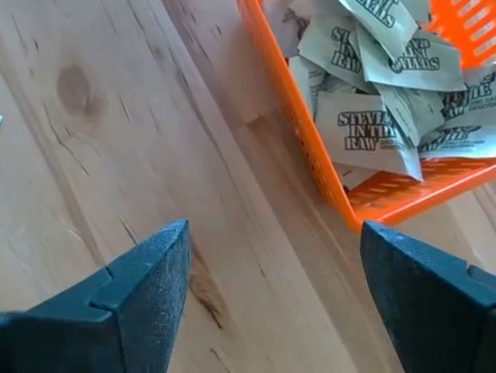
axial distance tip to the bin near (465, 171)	0.048 m
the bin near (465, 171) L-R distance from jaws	Right by 0.082 m
